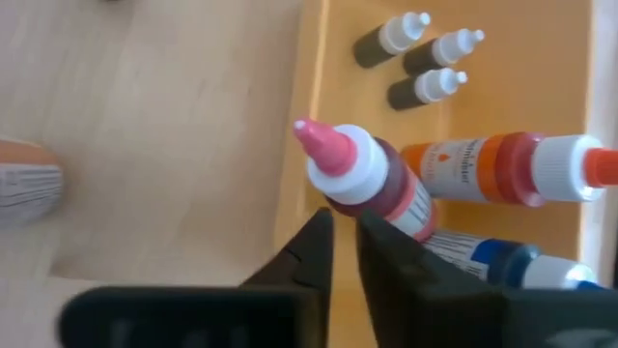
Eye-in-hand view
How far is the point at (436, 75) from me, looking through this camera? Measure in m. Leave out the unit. 0.170
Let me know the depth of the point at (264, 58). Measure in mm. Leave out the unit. 169
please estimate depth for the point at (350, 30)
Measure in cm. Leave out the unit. 19.0
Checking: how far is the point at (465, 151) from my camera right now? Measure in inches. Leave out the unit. 5.9
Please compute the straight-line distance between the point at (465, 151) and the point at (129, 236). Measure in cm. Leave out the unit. 16.1
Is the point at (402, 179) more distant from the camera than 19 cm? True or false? False.
